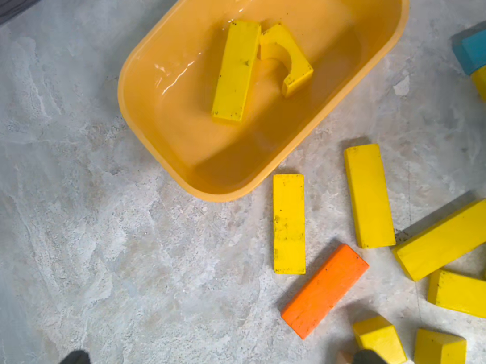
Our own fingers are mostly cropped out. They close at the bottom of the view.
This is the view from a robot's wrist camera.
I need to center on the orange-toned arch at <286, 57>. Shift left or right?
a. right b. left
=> a
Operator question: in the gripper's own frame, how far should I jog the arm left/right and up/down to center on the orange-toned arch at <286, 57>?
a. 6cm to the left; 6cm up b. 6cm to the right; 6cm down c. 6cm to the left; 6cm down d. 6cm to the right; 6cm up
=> d
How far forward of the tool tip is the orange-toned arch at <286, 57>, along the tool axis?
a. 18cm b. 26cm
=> b
